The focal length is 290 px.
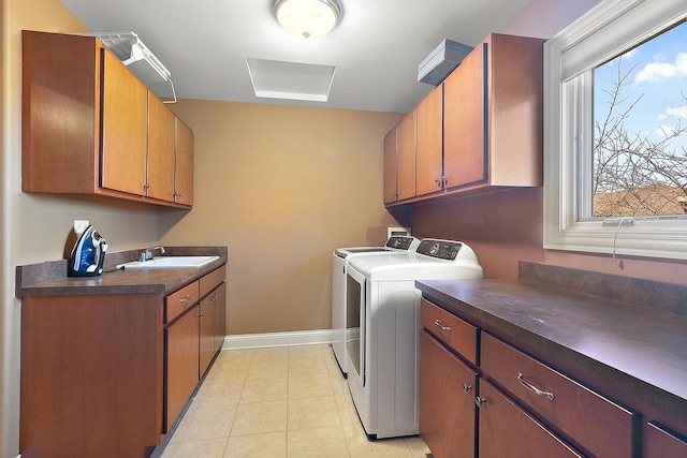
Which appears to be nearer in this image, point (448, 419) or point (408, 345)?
point (448, 419)

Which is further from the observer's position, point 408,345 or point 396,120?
point 396,120

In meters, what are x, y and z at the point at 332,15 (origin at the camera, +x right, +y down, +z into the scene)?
(-0.06, -1.15, 1.58)

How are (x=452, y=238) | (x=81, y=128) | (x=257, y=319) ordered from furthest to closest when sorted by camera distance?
(x=257, y=319), (x=452, y=238), (x=81, y=128)

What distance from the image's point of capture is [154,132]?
1996 mm

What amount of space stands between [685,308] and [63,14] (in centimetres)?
300

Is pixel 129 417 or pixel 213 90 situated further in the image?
pixel 213 90

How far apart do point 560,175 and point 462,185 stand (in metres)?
0.43

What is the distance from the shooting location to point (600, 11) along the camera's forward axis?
118cm

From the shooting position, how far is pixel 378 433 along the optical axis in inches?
63.2

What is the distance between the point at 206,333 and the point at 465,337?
1.85 m

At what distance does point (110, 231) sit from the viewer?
6.65ft

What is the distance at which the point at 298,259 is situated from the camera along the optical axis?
2.91 metres

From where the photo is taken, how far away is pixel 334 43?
1898 mm

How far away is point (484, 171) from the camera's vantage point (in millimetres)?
1385

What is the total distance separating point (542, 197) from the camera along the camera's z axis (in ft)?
4.69

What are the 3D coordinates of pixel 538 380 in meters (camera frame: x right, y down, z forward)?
(0.50, 0.39, 0.76)

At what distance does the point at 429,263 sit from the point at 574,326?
88 cm

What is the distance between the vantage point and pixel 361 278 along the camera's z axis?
1739 mm

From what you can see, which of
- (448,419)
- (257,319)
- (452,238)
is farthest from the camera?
(257,319)

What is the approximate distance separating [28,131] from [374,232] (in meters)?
2.50

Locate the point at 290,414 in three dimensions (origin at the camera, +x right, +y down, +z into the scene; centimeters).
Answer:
(-33, 116, 184)

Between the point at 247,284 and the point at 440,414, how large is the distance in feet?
6.86
